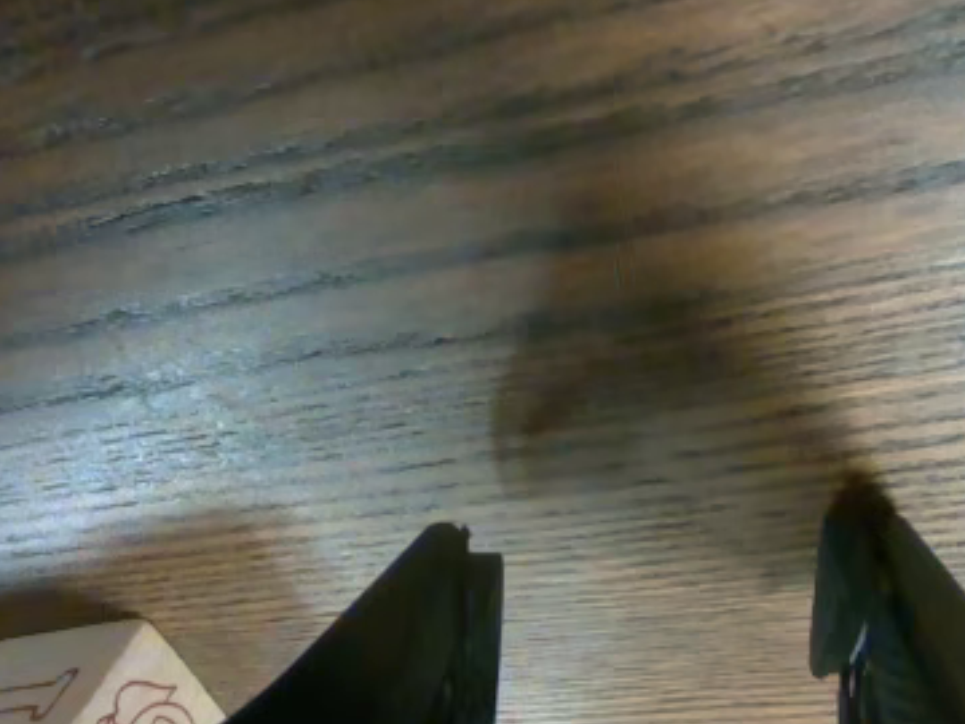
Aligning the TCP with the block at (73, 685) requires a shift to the left.
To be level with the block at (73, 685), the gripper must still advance 0.01 m.
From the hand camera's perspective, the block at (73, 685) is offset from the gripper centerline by 0.03 m down.
